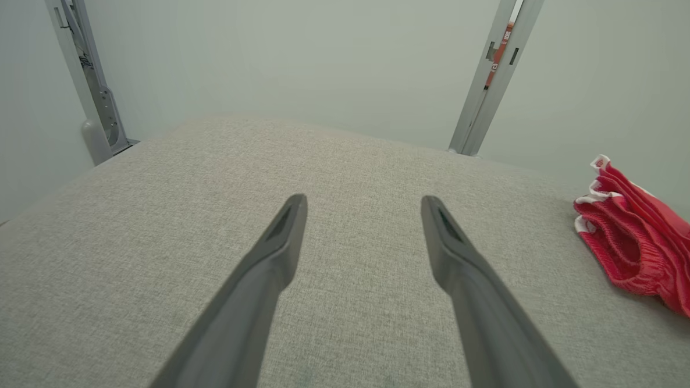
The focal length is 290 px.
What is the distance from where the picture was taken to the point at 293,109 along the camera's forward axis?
0.759 meters

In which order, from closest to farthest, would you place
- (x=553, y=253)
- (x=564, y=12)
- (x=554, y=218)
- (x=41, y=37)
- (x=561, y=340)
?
(x=561, y=340) → (x=553, y=253) → (x=554, y=218) → (x=41, y=37) → (x=564, y=12)

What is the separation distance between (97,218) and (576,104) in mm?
873

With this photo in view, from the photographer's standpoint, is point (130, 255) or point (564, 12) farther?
point (564, 12)

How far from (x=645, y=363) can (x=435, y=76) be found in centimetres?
61.6

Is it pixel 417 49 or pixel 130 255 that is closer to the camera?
pixel 130 255

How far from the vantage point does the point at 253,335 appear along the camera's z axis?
0.064m

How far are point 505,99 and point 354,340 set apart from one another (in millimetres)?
676

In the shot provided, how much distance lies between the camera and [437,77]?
652 mm

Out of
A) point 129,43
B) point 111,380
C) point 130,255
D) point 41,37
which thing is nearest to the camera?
point 111,380

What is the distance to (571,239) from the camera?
274 mm

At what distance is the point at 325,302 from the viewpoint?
196 mm

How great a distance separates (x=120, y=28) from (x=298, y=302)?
90.8 centimetres

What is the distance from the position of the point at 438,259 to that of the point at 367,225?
174 mm

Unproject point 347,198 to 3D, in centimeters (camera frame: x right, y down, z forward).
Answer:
(0.3, 0.4, 28.8)

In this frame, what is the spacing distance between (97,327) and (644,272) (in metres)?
0.385

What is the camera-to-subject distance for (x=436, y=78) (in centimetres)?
65.3

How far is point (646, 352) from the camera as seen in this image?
18.5 cm

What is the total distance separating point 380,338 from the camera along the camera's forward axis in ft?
0.594

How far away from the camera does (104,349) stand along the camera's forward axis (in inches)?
6.38

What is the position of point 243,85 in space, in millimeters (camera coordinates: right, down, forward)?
(-267, -288, 746)

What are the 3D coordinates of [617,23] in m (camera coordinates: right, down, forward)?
(0.554, -0.346, 0.523)

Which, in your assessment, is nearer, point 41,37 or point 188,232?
point 188,232
